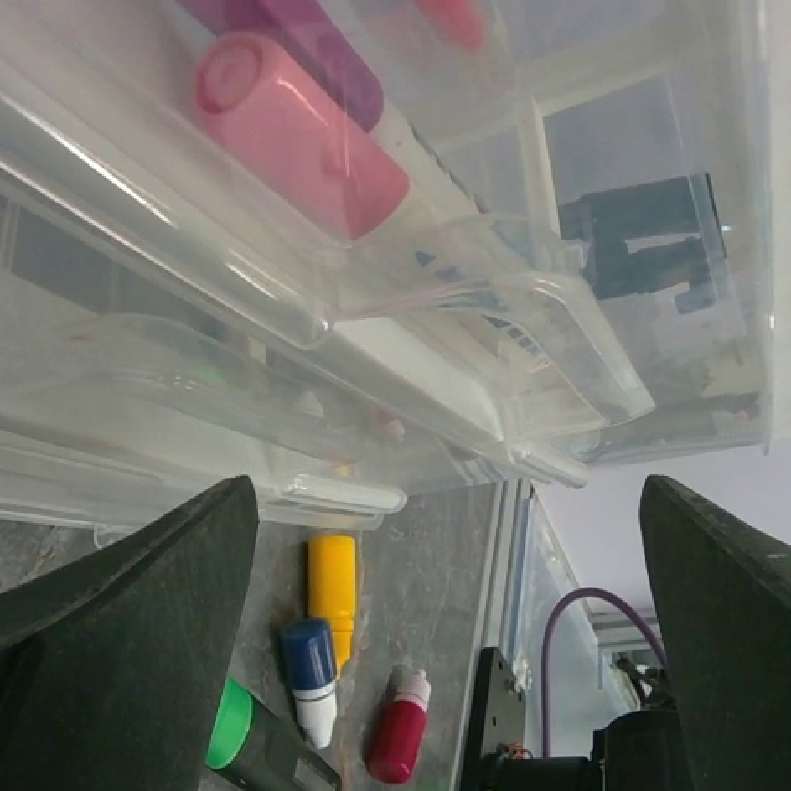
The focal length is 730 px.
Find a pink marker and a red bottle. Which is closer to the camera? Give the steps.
Pink marker: pixel (297, 134), depth ≈ 8.4 cm
Red bottle: pixel (403, 738), depth ≈ 34.1 cm
Comparison: 8.4 < 34.1
Answer: pink marker
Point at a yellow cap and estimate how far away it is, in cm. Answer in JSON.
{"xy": [330, 577], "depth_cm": 31.5}
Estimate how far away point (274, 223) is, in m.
0.090
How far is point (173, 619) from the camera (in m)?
0.104
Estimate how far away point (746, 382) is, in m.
0.149
